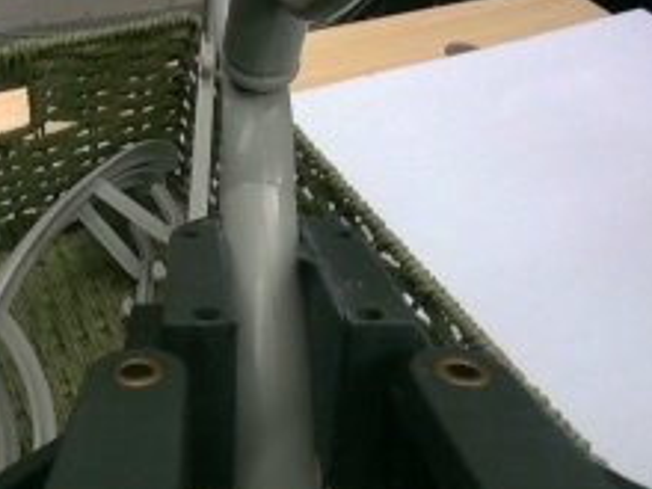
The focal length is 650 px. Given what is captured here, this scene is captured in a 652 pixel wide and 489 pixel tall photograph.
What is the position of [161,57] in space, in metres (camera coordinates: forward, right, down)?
(0.326, -0.086, -0.098)

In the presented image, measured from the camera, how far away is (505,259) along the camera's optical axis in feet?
1.470

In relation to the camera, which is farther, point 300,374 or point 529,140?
point 529,140

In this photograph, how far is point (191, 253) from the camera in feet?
0.306

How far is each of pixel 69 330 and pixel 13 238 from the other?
0.233 feet

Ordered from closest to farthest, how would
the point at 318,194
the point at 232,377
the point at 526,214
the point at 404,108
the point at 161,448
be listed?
the point at 161,448, the point at 232,377, the point at 318,194, the point at 526,214, the point at 404,108

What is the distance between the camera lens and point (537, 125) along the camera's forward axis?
1.844ft

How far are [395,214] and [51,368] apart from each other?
0.246 meters

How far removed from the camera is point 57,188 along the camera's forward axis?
341 mm

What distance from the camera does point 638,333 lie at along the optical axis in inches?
17.15

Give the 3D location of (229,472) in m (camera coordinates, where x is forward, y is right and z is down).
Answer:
(0.081, -0.012, 0.029)

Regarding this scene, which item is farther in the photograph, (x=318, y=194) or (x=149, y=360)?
(x=318, y=194)

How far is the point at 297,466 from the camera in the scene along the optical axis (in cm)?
8.6

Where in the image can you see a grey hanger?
(265, 312)

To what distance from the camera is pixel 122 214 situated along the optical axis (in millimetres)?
352

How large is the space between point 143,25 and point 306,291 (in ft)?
0.845

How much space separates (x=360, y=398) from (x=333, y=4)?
0.051m

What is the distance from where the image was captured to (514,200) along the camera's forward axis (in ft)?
1.610
